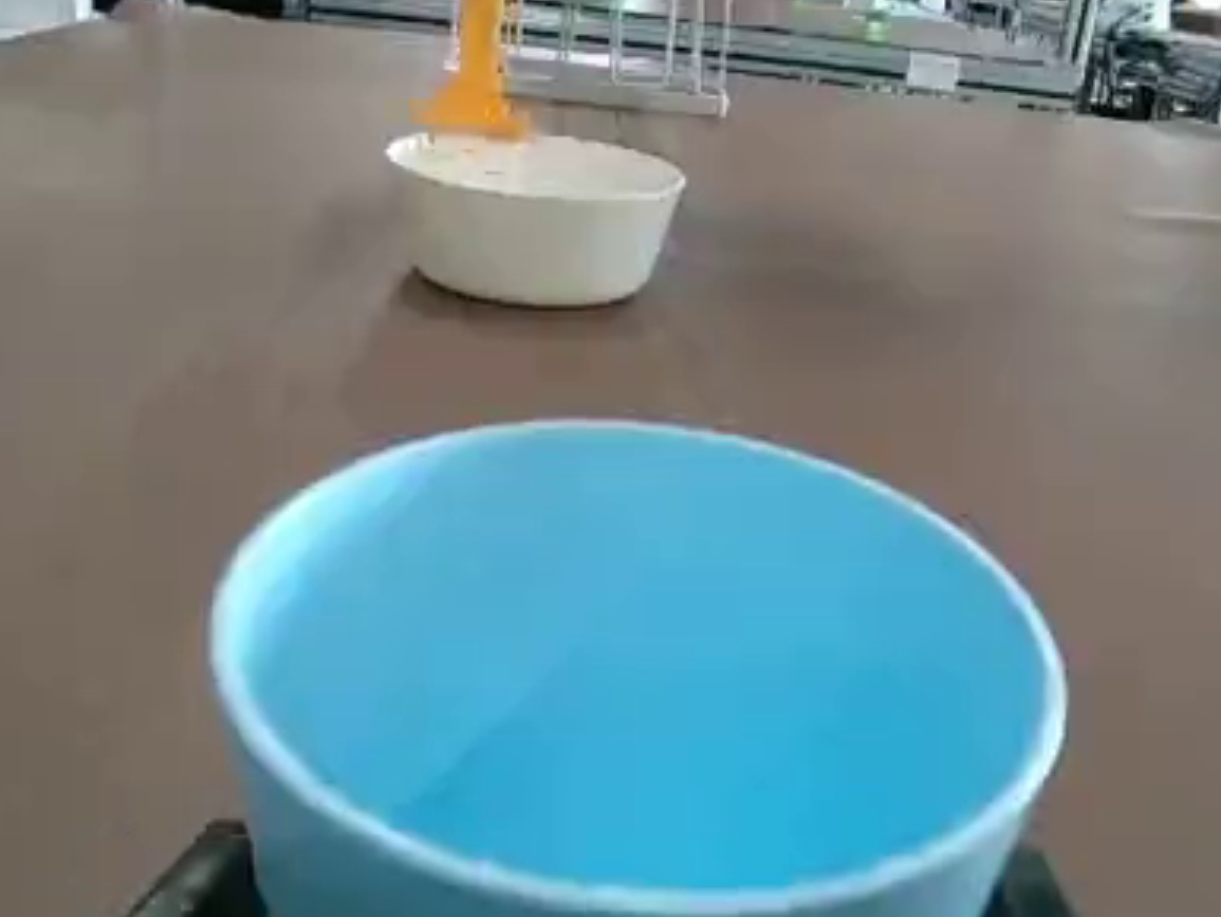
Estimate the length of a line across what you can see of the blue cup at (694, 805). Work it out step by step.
True size ≈ 6.3 cm
Edge pixels: (248, 805), (1029, 805)
Apparent size = 1029 - 248 = 781 px
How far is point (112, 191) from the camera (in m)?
0.563
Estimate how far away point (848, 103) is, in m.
1.167
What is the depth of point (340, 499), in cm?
12.7
